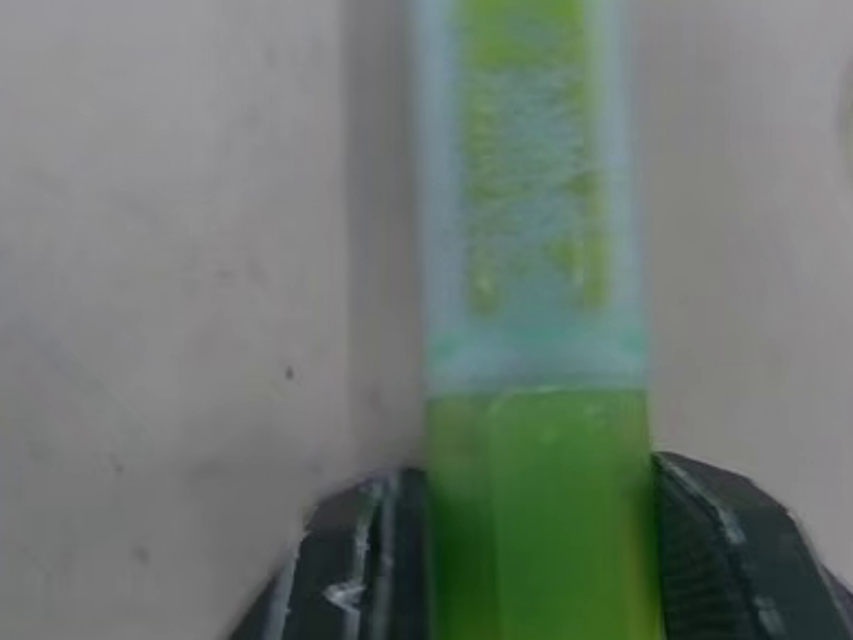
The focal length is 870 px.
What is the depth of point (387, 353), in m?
0.105
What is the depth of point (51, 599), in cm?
9.7
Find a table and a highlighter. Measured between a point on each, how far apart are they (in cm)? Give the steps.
Table: pixel (7, 312), depth ~ 10.0 cm
Highlighter: pixel (536, 312), depth ~ 9.2 cm
Gap in the image plane ~ 6.1 cm
Depth gap = 10.0 - 9.2 = 0.8 cm
Total distance = sqrt(gap in the image plane**2 + depth gap**2) = sqrt(6.1**2 + 0.8**2) = 6.2 cm
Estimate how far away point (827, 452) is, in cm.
11.2
